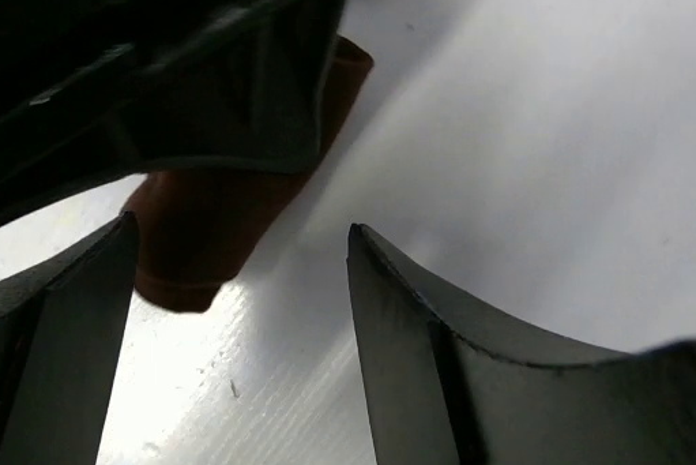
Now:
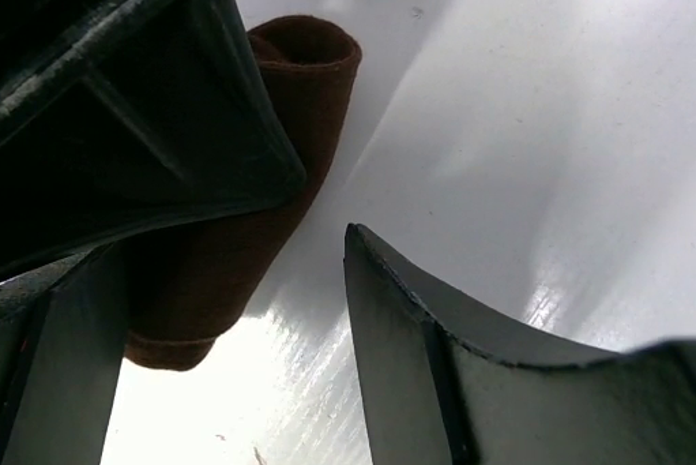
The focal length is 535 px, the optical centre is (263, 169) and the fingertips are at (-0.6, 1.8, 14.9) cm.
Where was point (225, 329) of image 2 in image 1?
[230, 275]
